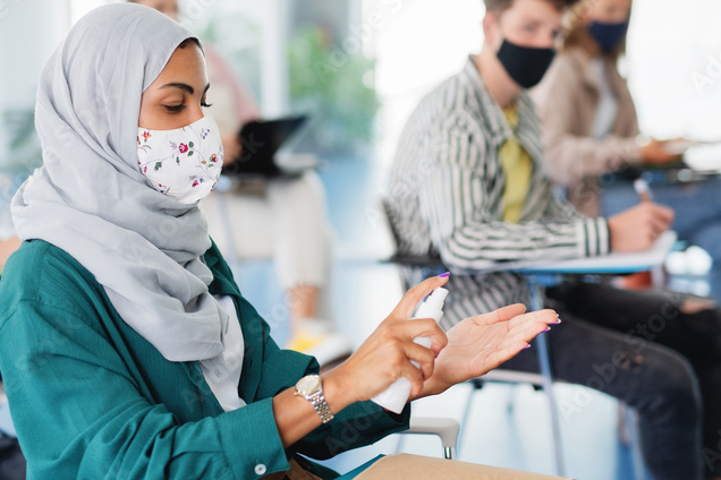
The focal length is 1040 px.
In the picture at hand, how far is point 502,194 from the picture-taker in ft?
8.33

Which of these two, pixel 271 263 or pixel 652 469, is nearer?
pixel 652 469

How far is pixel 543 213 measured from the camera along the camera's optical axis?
8.78 feet

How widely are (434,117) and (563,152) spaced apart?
43.2 inches

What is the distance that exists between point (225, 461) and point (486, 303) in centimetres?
130

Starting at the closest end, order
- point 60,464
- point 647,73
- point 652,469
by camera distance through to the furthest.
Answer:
point 60,464
point 652,469
point 647,73

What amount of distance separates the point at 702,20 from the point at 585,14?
1705 mm

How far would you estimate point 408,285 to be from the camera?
2.64m

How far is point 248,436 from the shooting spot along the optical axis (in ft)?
4.01

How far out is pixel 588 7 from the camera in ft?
11.9

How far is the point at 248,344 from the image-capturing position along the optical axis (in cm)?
163

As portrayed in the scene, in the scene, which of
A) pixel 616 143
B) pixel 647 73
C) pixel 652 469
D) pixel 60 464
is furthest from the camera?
pixel 647 73

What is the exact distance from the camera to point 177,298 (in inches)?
56.3

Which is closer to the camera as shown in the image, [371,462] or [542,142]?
[371,462]

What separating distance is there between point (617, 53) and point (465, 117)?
1430 millimetres

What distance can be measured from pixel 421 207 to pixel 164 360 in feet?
3.87

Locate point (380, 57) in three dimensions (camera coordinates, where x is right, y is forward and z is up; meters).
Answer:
(0.10, 5.47, 0.96)

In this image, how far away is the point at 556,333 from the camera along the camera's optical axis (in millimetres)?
2403

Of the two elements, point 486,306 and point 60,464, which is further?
point 486,306

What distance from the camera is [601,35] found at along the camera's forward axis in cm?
363

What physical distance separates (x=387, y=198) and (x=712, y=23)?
3.08 metres

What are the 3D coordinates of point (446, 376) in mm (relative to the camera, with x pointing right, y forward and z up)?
(119, 1475, -190)

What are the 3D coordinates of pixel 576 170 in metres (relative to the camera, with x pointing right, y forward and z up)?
(0.71, 3.46, 0.23)
